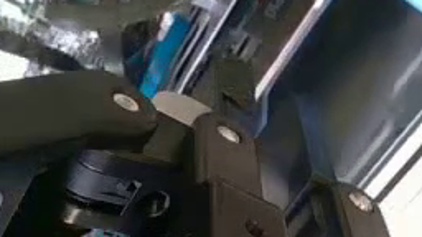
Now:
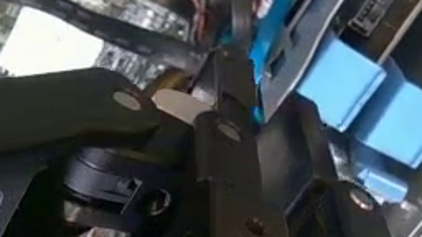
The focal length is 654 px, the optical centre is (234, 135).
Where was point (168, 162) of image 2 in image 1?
on the gripper
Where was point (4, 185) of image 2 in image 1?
on the gripper
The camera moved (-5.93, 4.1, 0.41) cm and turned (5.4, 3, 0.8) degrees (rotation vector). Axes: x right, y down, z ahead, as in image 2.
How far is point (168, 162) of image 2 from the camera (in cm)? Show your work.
Match in image 1: it moves with the camera, so can't triangulate
Depth by eye ≈ 10.8 cm
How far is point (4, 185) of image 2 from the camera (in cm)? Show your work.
Match in image 1: it moves with the camera, so can't triangulate
Depth by eye ≈ 8.7 cm
